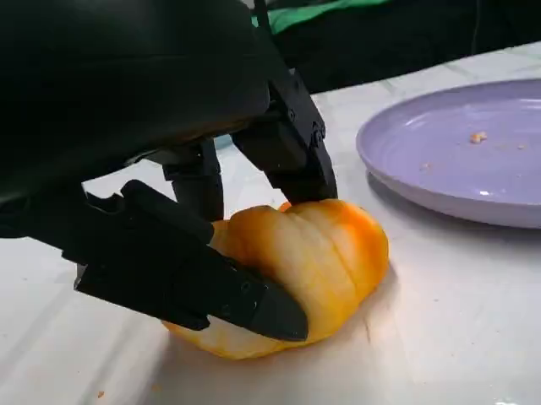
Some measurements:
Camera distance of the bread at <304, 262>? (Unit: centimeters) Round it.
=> 12 cm.
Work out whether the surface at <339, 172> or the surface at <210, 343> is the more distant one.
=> The surface at <339, 172>.
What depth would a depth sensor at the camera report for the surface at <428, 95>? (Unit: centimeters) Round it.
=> 28 cm.
